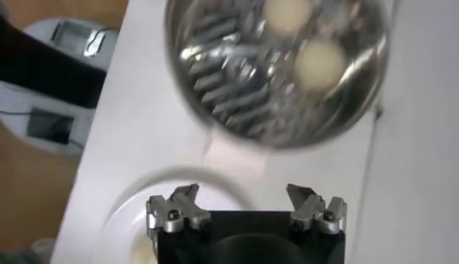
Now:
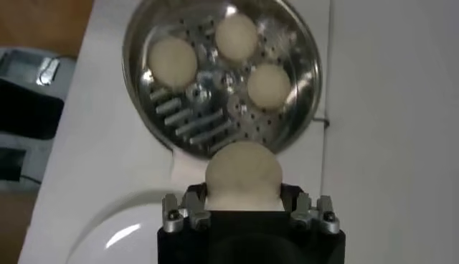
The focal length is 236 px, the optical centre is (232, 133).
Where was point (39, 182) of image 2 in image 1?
[83, 148]
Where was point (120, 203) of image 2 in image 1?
[153, 176]
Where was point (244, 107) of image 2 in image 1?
[289, 87]
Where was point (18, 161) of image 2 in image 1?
[67, 127]
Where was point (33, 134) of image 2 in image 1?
[79, 102]
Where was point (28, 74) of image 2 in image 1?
[77, 46]
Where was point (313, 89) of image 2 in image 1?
[372, 71]
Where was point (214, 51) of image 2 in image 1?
[262, 22]
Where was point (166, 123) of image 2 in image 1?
[203, 101]
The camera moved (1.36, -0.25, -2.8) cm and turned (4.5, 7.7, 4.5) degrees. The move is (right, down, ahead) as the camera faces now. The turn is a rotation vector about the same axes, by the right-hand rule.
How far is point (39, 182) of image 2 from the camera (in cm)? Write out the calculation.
In image 1: (83, 148)
Lens distortion: small
Without the rotation = (83, 148) rotated by (-4.5, -7.7, -4.5) degrees = (35, 184)
Parallax in x = 35 - 39 = -4 px, too small to triangulate
Estimated depth ≈ 86.5 cm
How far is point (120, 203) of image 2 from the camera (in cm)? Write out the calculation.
In image 1: (153, 176)
Lens distortion: small
Without the rotation = (153, 176) rotated by (-4.5, -7.7, -4.5) degrees = (119, 206)
Parallax in y = 206 - 203 = 3 px, too small to triangulate
Estimated depth ≈ 46.8 cm
